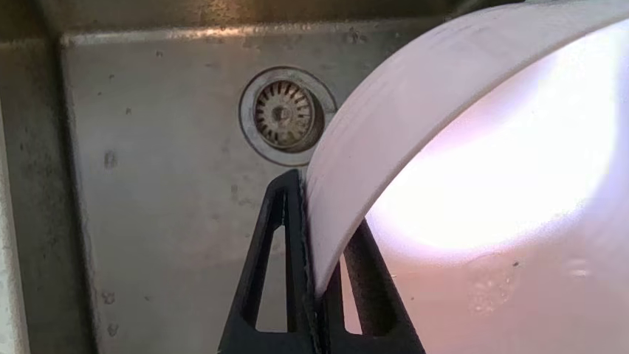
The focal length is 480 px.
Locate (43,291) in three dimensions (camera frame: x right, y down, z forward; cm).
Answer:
(-17.5, 7.4, 28.5)

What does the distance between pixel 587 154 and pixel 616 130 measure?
1.1 centimetres

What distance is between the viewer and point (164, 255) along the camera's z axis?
46.8cm

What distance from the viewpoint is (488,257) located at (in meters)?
0.180

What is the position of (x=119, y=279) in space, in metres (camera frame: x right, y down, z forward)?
(-0.192, 0.101, 0.445)

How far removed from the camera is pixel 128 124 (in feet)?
1.592

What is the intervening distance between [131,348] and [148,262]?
84 millimetres

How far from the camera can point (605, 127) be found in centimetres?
15.6

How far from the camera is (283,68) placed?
56.3cm

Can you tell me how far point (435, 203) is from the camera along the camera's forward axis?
0.169 meters

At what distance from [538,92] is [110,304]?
1.363 feet

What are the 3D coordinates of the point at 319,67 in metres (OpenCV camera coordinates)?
(0.003, -0.128, 0.578)

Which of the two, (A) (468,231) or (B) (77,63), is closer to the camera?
(A) (468,231)

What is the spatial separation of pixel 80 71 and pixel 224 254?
24.2 cm

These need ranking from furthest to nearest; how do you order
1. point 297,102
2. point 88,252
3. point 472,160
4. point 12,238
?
point 297,102 → point 88,252 → point 12,238 → point 472,160

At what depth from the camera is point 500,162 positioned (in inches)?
6.51

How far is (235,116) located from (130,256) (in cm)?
18.9

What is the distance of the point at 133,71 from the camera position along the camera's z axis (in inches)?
19.70

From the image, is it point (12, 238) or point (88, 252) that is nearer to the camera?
point (12, 238)

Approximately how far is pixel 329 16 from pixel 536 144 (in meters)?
0.460

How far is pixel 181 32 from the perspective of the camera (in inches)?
20.80

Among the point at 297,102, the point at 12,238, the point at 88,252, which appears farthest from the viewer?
the point at 297,102

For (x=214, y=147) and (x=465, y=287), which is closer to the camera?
(x=465, y=287)
